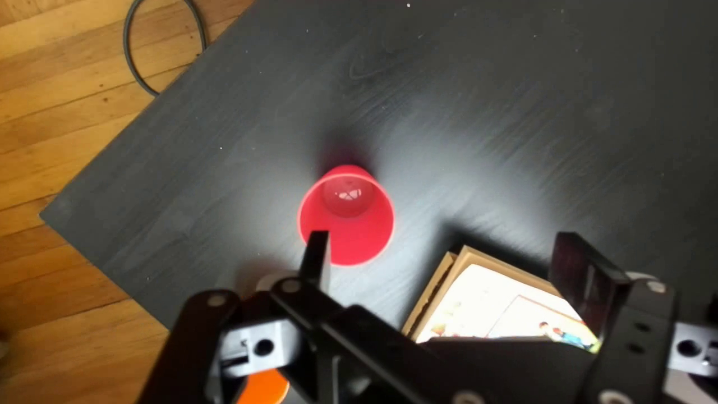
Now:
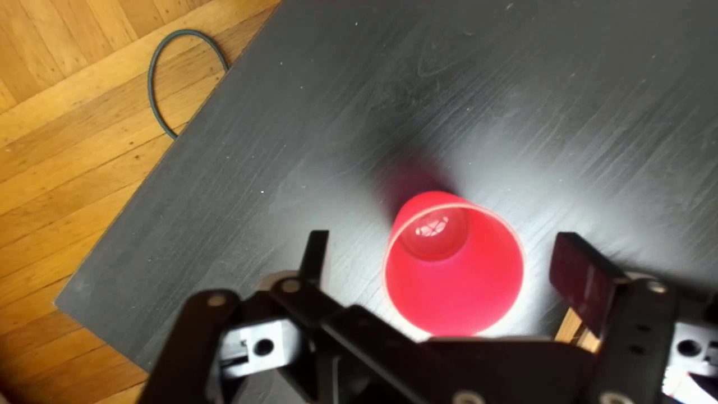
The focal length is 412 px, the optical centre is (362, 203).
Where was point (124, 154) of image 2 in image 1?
[93, 95]
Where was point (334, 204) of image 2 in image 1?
[276, 165]
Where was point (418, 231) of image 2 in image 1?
[336, 193]
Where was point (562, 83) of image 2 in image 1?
[452, 99]
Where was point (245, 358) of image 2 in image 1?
on the gripper
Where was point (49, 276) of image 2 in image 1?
[6, 201]
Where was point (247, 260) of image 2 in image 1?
[203, 199]
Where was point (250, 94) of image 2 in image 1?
[219, 71]
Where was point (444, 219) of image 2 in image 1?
[358, 186]
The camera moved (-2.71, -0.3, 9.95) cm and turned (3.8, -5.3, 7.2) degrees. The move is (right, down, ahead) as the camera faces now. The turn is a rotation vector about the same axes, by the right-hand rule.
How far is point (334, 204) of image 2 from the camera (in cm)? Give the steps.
Same point in image 1: (276, 165)
Lens distortion: small
With the camera's turn undone = (276, 165) rotated by (-3.8, 5.3, -7.2) degrees = (313, 201)
Parallax in x = 313 - 334 = -21 px
Pixels from centre = 313 - 362 = -49 px
Depth = (focal length * move right - pixels from centre * move ahead) / parallax = (412 * (-2.71) - (-49) * 9.95) / (-21) = (-1116.52 - (-487.55)) / (-21) = -628.97 / (-21) = 30.0 cm
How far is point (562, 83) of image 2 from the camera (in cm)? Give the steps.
Same point in image 1: (452, 99)
Lens distortion: small
With the camera's turn undone = (452, 99) rotated by (-3.8, 5.3, -7.2) degrees = (479, 113)
Parallax in x = 479 - 562 = -83 px
Pixels from centre = 479 - 362 = 117 px
Depth = (focal length * move right - pixels from centre * move ahead) / parallax = (412 * (-2.71) - 117 * 9.95) / (-83) = (-1116.52 - 1164.15) / (-83) = -2280.67 / (-83) = 27.5 cm
